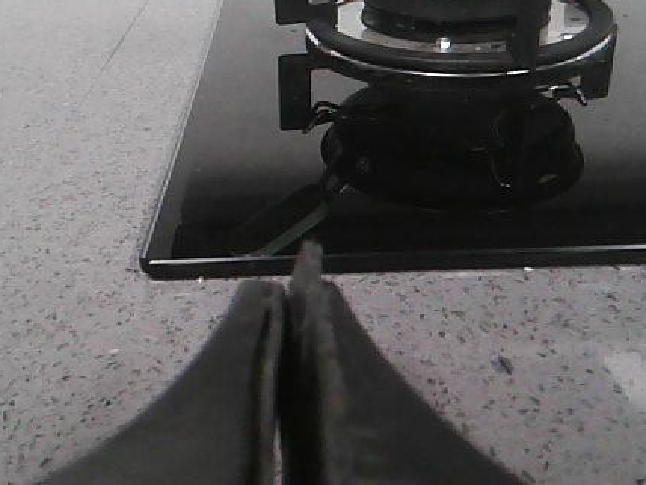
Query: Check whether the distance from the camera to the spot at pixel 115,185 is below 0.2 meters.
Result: No.
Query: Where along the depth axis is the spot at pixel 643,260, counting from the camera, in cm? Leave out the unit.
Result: 24.9
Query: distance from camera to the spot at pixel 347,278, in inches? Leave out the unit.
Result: 9.6
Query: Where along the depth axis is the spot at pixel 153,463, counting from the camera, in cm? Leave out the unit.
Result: 6.8
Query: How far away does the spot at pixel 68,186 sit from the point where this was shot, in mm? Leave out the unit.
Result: 302
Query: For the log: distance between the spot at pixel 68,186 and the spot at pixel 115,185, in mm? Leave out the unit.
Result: 19
